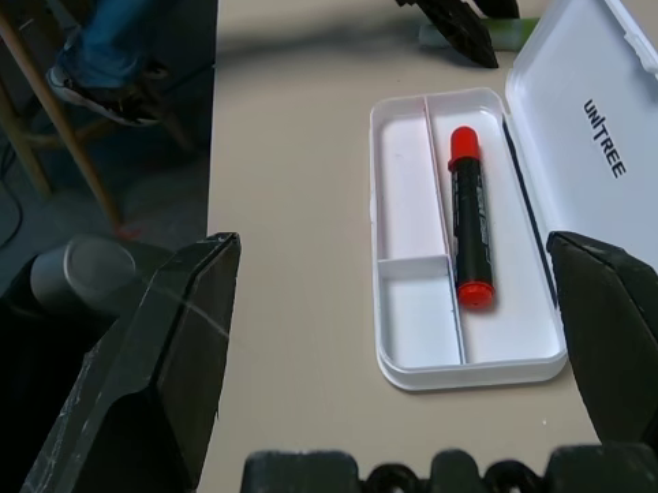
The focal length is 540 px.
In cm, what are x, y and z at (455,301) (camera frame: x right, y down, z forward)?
(6.1, 2.6, 25.7)

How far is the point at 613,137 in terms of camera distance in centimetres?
24.0

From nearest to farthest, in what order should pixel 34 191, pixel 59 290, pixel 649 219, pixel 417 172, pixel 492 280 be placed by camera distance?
pixel 649 219 → pixel 492 280 → pixel 417 172 → pixel 59 290 → pixel 34 191

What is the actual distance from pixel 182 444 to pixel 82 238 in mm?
457

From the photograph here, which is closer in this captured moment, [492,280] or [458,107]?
[492,280]

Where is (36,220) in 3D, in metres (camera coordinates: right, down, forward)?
(-0.818, -0.074, 1.525)

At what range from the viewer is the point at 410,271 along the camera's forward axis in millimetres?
275

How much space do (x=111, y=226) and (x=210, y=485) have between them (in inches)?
52.90

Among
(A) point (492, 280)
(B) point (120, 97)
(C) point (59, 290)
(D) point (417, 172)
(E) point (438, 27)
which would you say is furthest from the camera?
(B) point (120, 97)

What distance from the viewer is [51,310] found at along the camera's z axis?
464 mm

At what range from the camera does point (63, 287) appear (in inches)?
18.25

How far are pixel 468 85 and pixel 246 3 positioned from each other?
246mm

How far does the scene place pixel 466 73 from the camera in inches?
15.01

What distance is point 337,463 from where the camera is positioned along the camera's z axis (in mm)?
63

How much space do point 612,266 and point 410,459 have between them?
15.3 centimetres

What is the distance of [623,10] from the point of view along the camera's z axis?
243 millimetres

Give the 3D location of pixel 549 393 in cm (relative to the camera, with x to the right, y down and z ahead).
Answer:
(9.5, 6.3, 22.9)

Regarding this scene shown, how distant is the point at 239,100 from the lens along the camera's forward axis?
0.402 meters

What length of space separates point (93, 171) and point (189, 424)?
4.653 feet

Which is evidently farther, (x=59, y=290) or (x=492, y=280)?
(x=59, y=290)

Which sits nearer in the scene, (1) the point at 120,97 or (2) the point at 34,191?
(1) the point at 120,97

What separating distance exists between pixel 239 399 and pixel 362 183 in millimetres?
146

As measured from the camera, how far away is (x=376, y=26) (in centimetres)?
44.0
